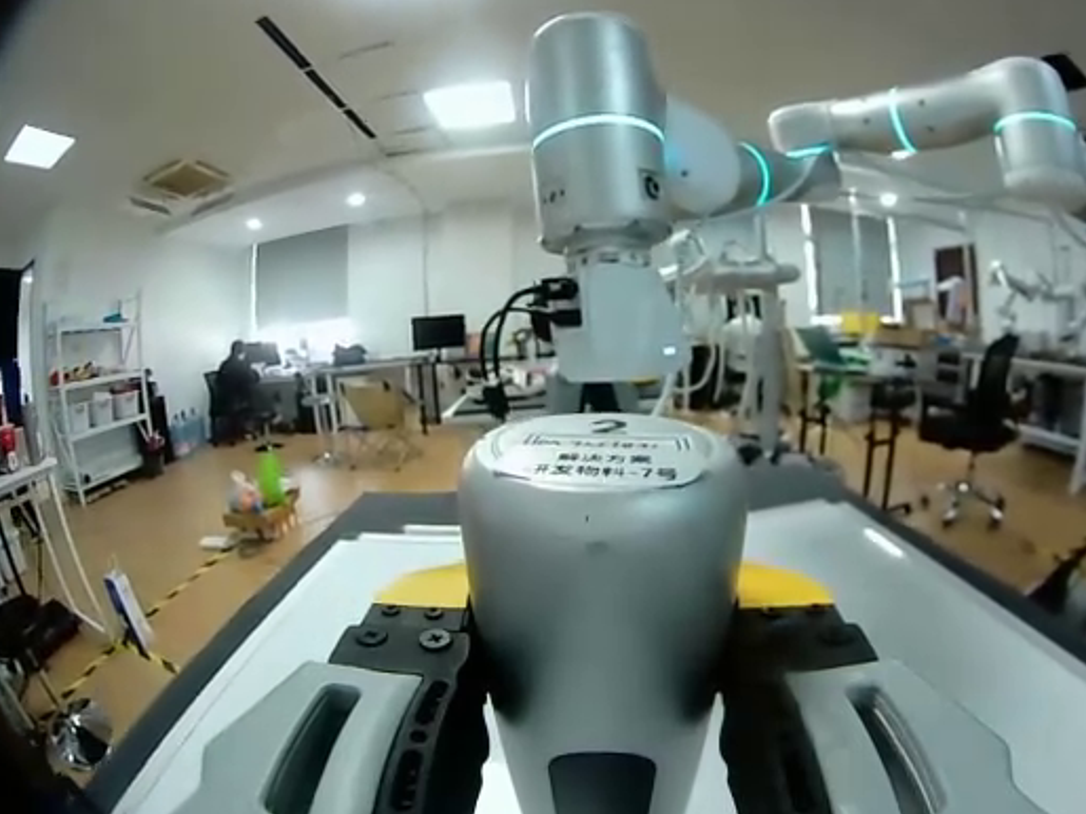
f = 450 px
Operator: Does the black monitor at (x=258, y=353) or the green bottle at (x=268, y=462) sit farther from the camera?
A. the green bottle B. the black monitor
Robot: B.
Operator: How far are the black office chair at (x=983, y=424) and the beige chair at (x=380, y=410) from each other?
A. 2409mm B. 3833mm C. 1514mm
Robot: B.
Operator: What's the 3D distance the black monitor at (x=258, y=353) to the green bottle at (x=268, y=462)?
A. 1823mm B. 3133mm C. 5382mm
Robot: B.
